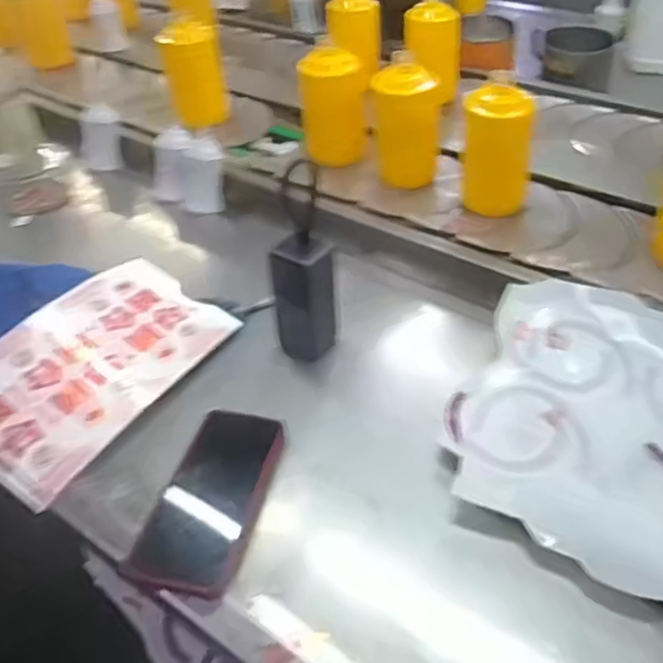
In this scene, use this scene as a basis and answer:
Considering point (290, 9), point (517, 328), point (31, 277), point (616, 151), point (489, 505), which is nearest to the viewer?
point (489, 505)

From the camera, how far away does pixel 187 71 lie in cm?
102.5

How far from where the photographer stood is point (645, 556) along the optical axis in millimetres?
543

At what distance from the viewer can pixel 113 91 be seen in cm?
137.6

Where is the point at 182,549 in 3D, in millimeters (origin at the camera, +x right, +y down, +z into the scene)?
(-125, 182, 608)

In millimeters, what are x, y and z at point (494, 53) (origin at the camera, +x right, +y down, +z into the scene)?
(338, -577, 1261)

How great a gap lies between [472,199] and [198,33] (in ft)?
1.781

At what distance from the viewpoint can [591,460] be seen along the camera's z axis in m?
0.608

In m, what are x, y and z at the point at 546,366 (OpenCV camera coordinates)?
(0.225, 0.035, 0.678)

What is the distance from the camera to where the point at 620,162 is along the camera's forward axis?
1.000 m

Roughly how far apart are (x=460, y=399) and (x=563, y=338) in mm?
149

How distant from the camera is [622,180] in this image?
3.317 ft

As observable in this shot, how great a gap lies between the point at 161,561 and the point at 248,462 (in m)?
0.104

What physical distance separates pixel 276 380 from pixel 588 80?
91.7 cm

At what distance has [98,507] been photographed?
60.6 cm

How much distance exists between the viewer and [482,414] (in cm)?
62.4

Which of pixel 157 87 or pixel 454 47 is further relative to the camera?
pixel 157 87

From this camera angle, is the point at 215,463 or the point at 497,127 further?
the point at 497,127

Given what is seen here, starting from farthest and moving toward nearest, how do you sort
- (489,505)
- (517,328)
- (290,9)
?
(290,9) > (517,328) > (489,505)

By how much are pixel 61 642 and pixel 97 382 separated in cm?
115.5

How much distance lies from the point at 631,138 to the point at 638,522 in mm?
648

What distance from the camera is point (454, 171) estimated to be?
3.064 ft

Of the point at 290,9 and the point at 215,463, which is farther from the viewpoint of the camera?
the point at 290,9
